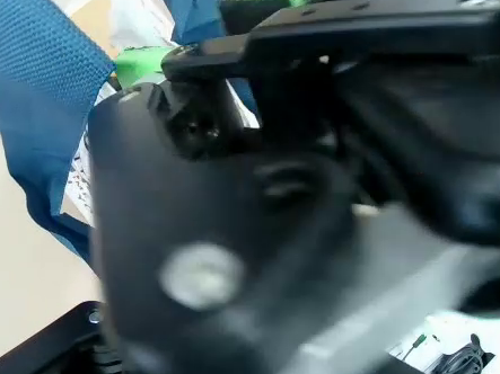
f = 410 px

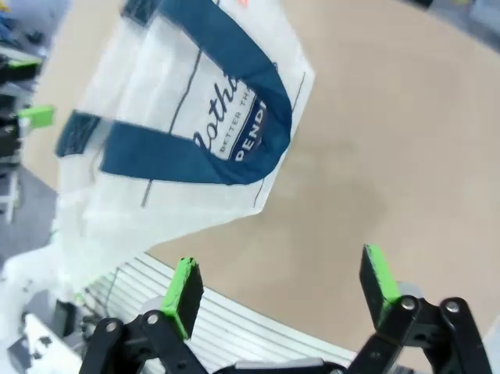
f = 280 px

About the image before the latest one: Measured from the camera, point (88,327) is 99mm away.
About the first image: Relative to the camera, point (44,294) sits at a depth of 359mm.
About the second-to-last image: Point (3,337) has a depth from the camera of 346mm.
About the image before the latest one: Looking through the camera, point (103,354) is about 100mm away.
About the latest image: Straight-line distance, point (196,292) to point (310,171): 339mm.
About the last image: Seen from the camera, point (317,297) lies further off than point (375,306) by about 323mm.
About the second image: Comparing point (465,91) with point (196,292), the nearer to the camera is point (196,292).
